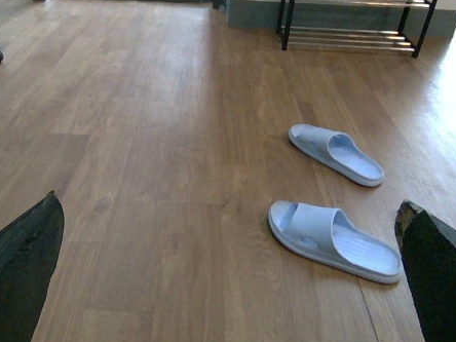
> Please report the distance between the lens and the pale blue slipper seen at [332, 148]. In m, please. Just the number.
0.886
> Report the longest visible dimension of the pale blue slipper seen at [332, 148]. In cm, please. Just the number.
21.9
